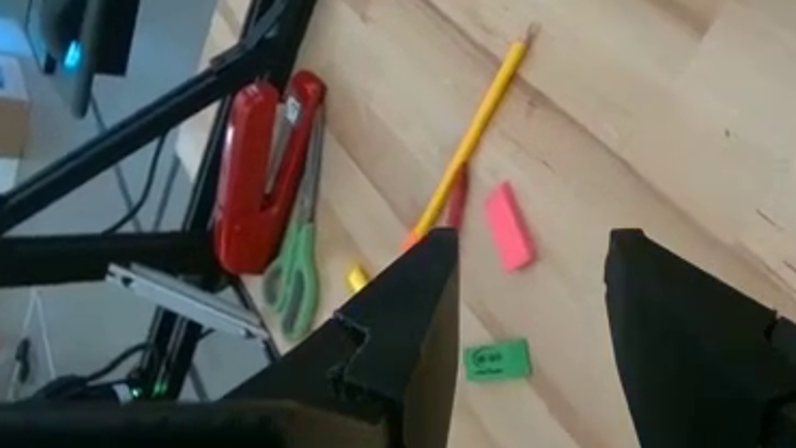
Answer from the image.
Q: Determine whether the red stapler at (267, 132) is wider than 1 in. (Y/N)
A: Y
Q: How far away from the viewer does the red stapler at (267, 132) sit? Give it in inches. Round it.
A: I'd estimate 22 in.
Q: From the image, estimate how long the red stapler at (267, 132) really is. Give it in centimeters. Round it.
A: 15 cm, roughly.
